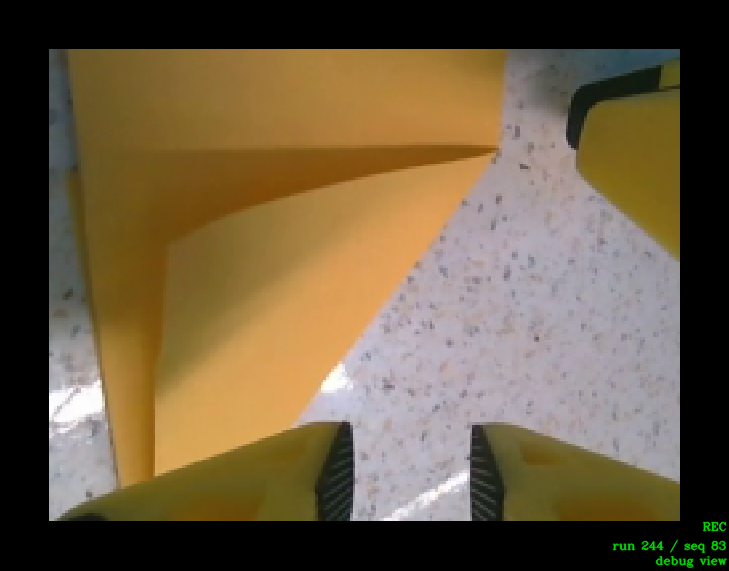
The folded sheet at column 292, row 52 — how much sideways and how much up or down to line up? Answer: 2.5 centimeters to the left and 4.7 centimeters up
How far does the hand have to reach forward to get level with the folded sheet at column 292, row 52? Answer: 5.9 centimeters
